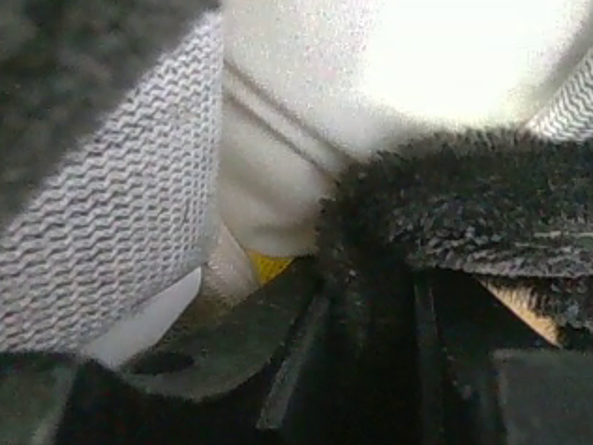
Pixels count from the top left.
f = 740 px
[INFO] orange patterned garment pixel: not in this picture
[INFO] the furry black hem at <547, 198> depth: 0.091 meters
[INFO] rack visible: no
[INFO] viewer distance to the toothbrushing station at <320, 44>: not in the image
